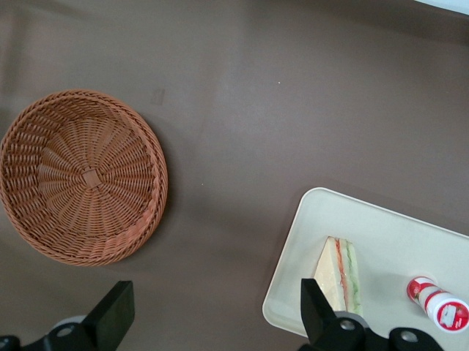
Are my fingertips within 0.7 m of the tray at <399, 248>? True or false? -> True.
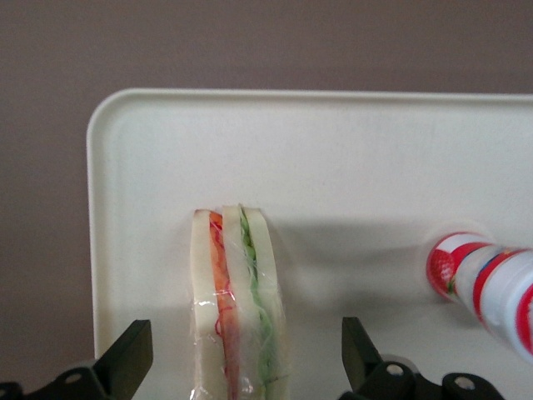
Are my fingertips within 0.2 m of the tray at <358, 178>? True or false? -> True.
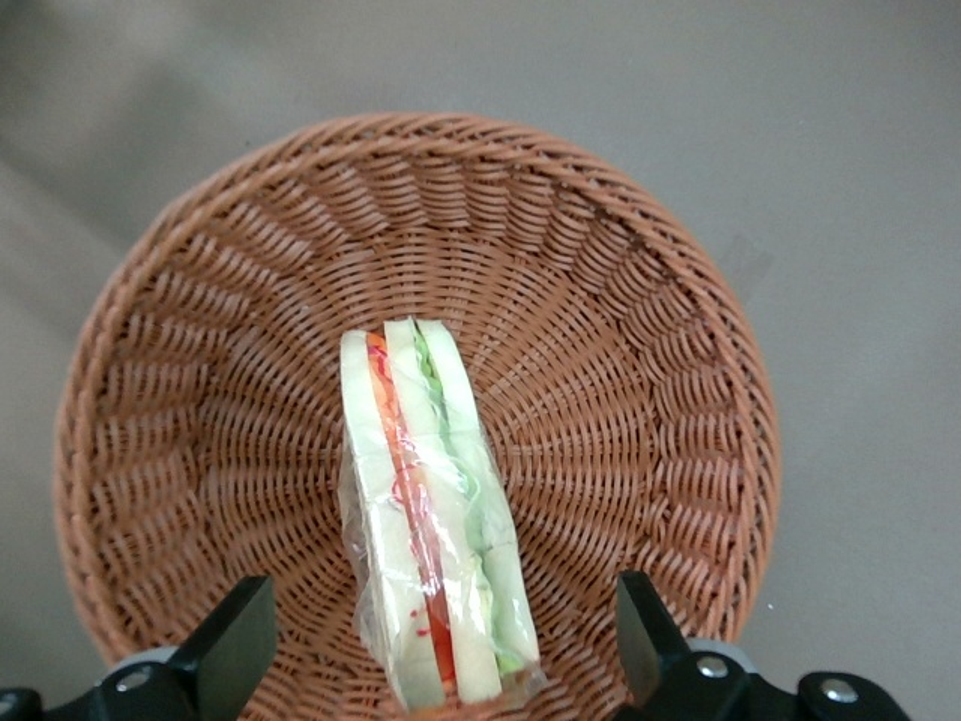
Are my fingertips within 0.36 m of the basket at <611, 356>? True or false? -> True.
